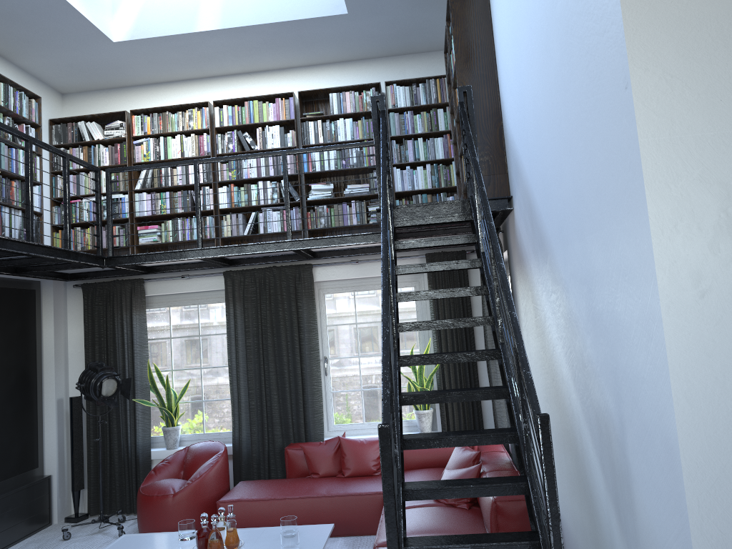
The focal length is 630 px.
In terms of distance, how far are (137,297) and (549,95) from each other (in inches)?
199

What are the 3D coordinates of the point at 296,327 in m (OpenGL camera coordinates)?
(-0.70, -0.79, -6.40)

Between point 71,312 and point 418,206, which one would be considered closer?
point 418,206

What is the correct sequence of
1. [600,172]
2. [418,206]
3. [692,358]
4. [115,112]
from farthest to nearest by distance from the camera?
1. [115,112]
2. [418,206]
3. [600,172]
4. [692,358]

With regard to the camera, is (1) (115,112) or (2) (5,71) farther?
(1) (115,112)

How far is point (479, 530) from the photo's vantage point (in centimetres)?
407

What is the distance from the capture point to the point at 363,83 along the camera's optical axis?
6.45m

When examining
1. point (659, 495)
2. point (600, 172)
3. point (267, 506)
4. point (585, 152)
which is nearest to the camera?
point (659, 495)

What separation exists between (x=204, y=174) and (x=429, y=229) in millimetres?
2505

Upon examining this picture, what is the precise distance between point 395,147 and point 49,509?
16.3 ft

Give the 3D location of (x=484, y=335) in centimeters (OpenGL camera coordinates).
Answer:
(112, -82, -602)

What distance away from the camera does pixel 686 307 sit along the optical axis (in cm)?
178

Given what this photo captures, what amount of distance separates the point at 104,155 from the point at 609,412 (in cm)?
586

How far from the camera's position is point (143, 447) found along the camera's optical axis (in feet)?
21.1

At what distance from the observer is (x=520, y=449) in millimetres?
2883

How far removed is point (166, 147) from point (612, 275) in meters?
5.43

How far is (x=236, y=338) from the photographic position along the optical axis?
6459mm

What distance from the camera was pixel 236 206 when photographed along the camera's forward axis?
6466mm

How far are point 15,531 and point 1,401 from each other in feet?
3.85

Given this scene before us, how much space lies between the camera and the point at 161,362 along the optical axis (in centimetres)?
678

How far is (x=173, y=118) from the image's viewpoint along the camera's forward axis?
6.64 meters

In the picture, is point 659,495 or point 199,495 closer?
point 659,495

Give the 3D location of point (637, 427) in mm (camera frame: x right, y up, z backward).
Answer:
(895, -590, -2089)
